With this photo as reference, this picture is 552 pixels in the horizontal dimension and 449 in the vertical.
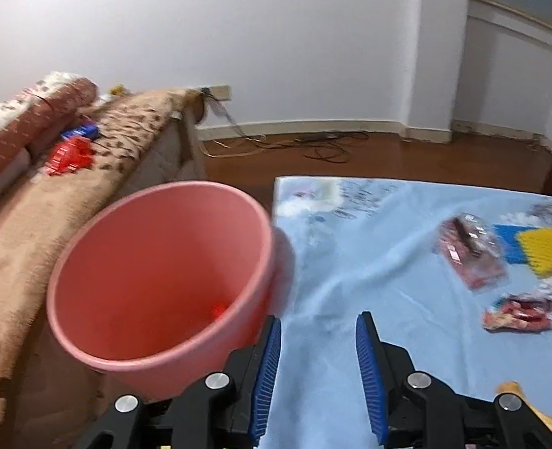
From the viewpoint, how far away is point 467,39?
53.60 inches

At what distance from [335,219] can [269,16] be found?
1481 millimetres

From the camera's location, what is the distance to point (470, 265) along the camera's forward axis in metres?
0.249

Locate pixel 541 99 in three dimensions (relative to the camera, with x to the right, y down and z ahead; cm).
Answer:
(189.4, -98.4, 149.6)

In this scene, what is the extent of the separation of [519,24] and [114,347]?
2.412 m

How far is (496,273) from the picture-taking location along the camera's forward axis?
0.801ft

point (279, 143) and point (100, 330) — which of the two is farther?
point (279, 143)

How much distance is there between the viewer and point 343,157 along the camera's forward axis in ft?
4.914

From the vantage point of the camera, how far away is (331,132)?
5.684ft

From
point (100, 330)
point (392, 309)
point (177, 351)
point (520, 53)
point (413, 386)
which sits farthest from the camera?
point (520, 53)

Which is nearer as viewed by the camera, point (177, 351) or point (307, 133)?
point (177, 351)

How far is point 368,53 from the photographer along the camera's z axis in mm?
1439

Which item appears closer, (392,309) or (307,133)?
(392,309)

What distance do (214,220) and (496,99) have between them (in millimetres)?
2161

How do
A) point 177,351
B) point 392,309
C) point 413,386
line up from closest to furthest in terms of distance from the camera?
1. point 413,386
2. point 177,351
3. point 392,309

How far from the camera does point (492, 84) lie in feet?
4.994

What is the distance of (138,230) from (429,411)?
13.81 inches

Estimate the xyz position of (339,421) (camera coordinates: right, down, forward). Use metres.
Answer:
(0.038, 0.129, 0.169)

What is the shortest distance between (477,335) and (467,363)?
30mm

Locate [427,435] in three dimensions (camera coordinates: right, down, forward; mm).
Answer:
(32, 47, 50)

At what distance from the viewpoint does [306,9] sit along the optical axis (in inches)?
51.45

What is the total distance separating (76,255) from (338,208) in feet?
0.975

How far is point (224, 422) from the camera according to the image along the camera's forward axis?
0.065 metres
